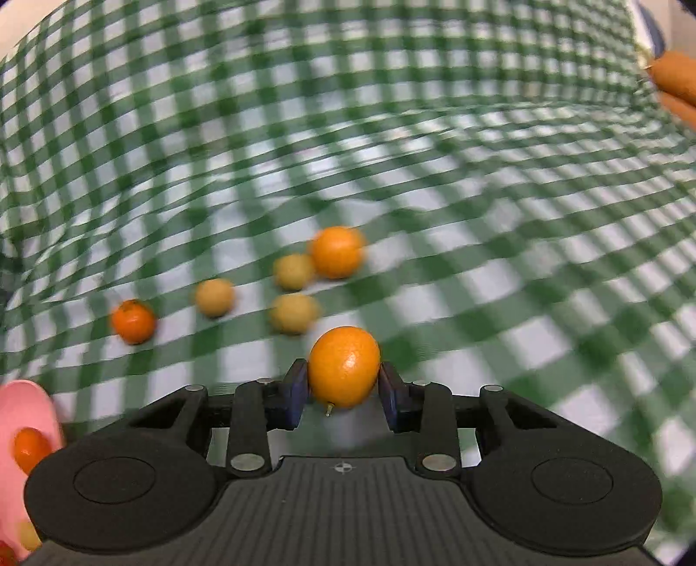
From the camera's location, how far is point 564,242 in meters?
0.223

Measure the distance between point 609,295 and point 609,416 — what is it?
0.312 feet

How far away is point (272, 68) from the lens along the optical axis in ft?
1.266

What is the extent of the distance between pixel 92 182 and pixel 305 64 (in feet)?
1.225

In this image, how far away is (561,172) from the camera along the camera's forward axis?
30.7 cm

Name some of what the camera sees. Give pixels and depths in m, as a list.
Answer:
- checked tablecloth (477, 217): 0.262 m
- kumquat (344, 365): 0.126 m

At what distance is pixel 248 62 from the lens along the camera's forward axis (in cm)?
37.0

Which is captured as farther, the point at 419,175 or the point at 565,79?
the point at 565,79

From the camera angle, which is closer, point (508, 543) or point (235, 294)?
point (508, 543)

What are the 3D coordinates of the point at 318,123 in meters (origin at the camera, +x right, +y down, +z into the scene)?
(-0.039, -0.251, 0.442)

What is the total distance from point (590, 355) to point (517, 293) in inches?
2.66

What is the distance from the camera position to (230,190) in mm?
350

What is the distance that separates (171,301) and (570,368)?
29.6 cm

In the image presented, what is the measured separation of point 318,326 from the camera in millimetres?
208

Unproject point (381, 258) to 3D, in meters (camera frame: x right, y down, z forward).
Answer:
(0.028, -0.024, 0.242)

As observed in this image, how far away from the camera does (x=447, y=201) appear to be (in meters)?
0.282

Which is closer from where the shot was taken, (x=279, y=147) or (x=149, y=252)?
(x=149, y=252)

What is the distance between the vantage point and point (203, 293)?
0.723ft
